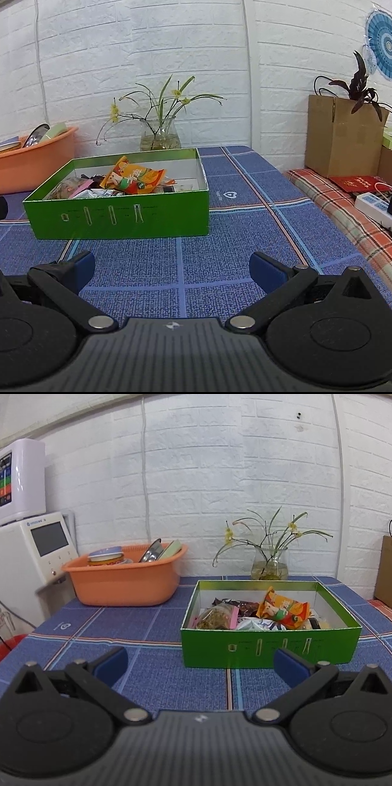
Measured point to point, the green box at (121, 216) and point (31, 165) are 34 cm apart.
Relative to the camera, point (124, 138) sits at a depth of 72 cm.
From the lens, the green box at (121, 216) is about 31 cm away.
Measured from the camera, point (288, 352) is 4 cm away.
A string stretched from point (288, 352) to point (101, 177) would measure 46 cm.
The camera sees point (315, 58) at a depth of 65 cm.
